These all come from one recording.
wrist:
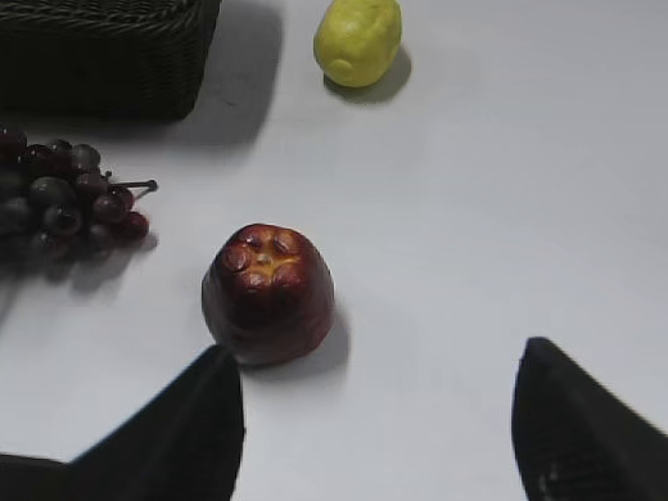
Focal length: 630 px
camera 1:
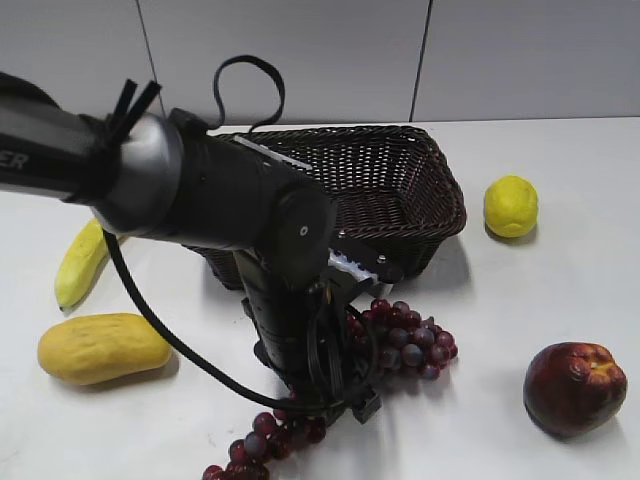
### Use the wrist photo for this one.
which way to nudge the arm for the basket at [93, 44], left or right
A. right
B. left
B. left

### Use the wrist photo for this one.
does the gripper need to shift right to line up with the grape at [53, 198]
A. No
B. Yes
A. No

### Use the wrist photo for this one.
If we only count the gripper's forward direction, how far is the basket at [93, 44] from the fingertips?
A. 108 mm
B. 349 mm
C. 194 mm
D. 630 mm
B. 349 mm

